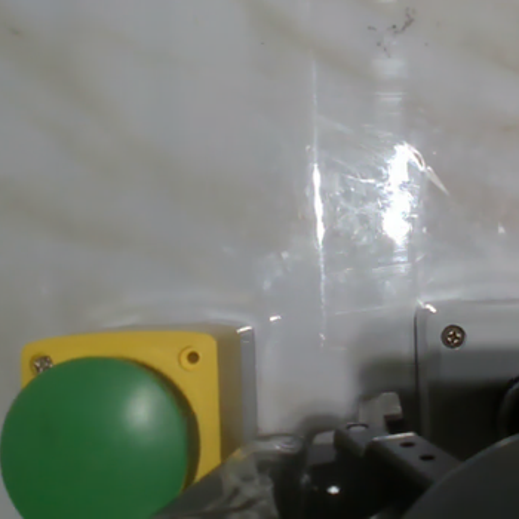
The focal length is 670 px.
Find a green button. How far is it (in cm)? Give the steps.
Location: (95, 454)
Opposite edges: (2, 438), (189, 438)
Size in the image = 189 − 2 = 187 px
Real size ≈ 5.9 cm
Distance from the camera = focal length × real size / size in the image = 670 × 5.9 / 187 = 21.1 cm
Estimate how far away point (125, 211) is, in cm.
30.1
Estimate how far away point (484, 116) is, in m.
0.29
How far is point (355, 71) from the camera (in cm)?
29.9
